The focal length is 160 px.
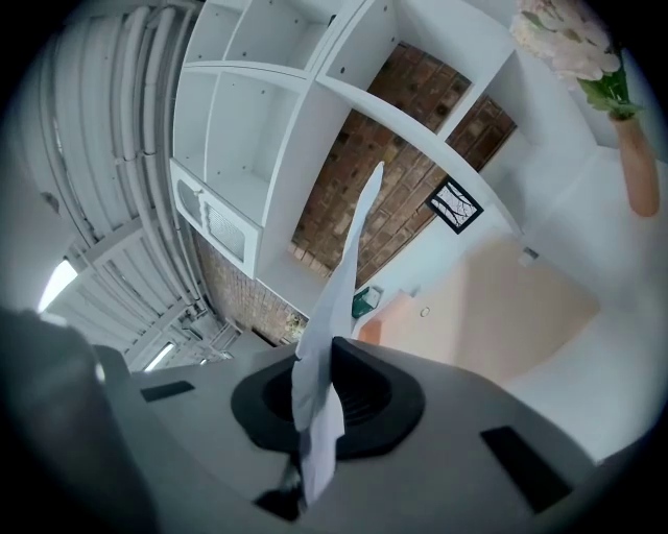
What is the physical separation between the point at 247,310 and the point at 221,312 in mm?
1568

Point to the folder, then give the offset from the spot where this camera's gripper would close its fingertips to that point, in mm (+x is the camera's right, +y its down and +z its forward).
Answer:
[365,302], offset (138, 115, 552)

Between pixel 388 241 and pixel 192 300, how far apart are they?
308.2cm

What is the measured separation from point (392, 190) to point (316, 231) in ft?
1.32

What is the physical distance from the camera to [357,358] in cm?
7.9

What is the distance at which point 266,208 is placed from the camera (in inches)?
16.44

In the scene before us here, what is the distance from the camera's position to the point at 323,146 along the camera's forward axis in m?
0.42

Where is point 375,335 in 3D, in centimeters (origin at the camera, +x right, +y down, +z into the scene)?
(13.2, 23.7, 48.8)

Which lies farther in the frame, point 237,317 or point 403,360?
point 237,317

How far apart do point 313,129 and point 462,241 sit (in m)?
0.51

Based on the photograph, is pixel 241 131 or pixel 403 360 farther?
pixel 241 131

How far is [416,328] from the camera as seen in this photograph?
36.1 centimetres

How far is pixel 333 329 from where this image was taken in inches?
4.09

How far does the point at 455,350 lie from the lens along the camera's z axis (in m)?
0.22

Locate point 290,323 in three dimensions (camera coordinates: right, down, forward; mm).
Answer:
(-358, 484, 1201)

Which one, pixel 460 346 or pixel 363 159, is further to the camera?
pixel 363 159

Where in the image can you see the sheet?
(344,262)

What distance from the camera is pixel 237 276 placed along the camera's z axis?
58.05 inches

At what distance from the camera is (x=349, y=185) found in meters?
0.58
